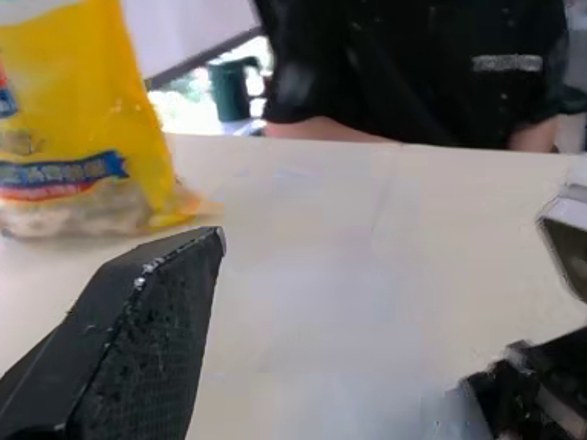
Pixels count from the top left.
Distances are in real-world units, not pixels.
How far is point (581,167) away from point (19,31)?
roughly 41.5 centimetres

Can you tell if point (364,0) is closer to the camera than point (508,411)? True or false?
false

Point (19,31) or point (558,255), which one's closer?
point (558,255)

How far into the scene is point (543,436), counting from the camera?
roughly 20.1 centimetres

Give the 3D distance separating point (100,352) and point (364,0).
roughly 86.7 centimetres

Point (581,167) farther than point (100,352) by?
roughly 12.4 centimetres

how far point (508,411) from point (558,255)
roughly 6.2 centimetres

